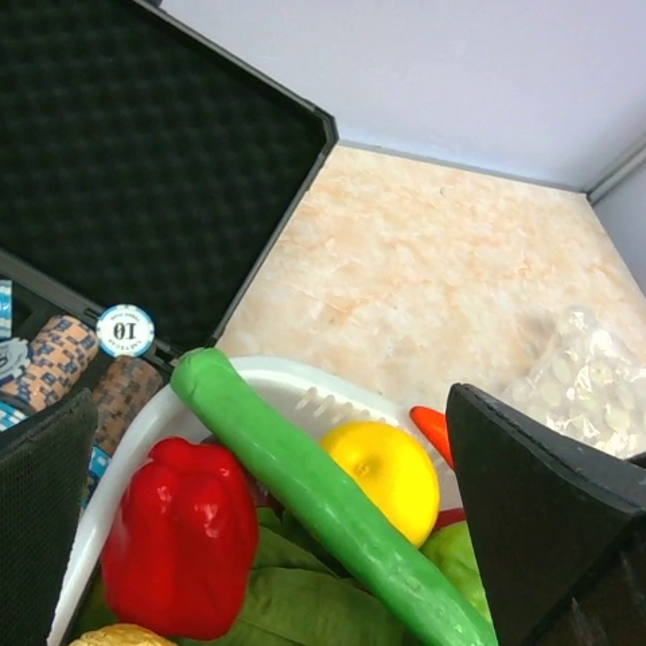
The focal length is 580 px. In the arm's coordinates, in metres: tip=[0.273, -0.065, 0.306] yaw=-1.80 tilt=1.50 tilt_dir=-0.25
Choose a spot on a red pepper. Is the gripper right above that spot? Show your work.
Red pepper: pixel (179, 548)
Spot straight below the gripper: (161, 533)
Error right in the picture ~ 0.009 m
Error up in the picture ~ -0.004 m
Picture right, in the arm's axes = (cos(yaw), sin(yaw)) = (cos(-1.80), sin(-1.80)) = (-0.227, -0.974)
Picture up, in the arm's axes = (-sin(yaw), cos(yaw)) = (0.974, -0.227)
Move = error right * picture right + error up * picture up = 0.009 * (-0.227, -0.974) + (-0.004) * (0.974, -0.227) = (-0.006, -0.008) m
Target = tip + move = (0.273, -0.065) + (-0.006, -0.008) = (0.267, -0.073) m
Distance to move = sqrt((-0.006)**2 + (-0.008)**2) = 0.010 m
Lined up (within 0.02 m)? 0.010 < 0.02, so yes
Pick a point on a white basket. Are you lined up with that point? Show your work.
White basket: pixel (310, 396)
Spot straight below the gripper: (161, 533)
Error right in the picture ~ 0.081 m
Error up in the picture ~ 0.093 m
Picture right, in the arm's axes = (cos(yaw), sin(yaw)) = (cos(-1.80), sin(-1.80)) = (-0.227, -0.974)
Picture up, in the arm's axes = (-sin(yaw), cos(yaw)) = (0.974, -0.227)
Move = error right * picture right + error up * picture up = 0.081 * (-0.227, -0.974) + 0.093 * (0.974, -0.227) = (0.072, -0.100) m
Target = tip + move = (0.273, -0.065) + (0.072, -0.100) = (0.345, -0.165) m
Distance to move = sqrt(0.072**2 + (-0.100)**2) = 0.123 m
Lined up (within 0.02 m)? 0.123 >= 0.02, so no
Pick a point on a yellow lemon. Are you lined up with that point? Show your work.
Yellow lemon: pixel (373, 450)
Spot straight below the gripper: (161, 533)
Error right in the picture ~ 0.103 m
Error up in the picture ~ 0.053 m
Picture right, in the arm's axes = (cos(yaw), sin(yaw)) = (cos(-1.80), sin(-1.80)) = (-0.227, -0.974)
Picture up, in the arm's axes = (-sin(yaw), cos(yaw)) = (0.974, -0.227)
Move = error right * picture right + error up * picture up = 0.103 * (-0.227, -0.974) + 0.053 * (0.974, -0.227) = (0.028, -0.112) m
Target = tip + move = (0.273, -0.065) + (0.028, -0.112) = (0.301, -0.177) m
Distance to move = sqrt(0.028**2 + (-0.112)**2) = 0.115 m
Lined up (within 0.02 m)? 0.115 >= 0.02, so no
